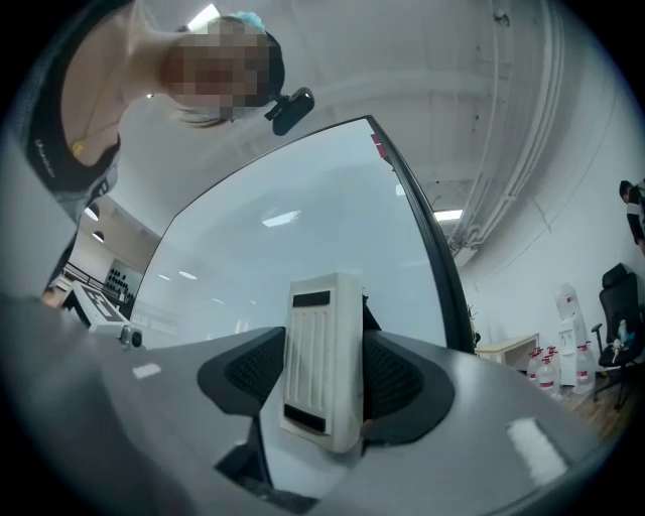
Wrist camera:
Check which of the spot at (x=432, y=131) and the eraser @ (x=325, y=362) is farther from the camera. the spot at (x=432, y=131)
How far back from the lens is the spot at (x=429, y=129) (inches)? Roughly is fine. ~53in
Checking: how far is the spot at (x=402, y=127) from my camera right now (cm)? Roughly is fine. ~142cm
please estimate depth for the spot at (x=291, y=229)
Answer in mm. ~229mm
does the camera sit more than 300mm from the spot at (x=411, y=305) nope
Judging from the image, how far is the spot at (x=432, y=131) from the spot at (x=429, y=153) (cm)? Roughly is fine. ~32cm
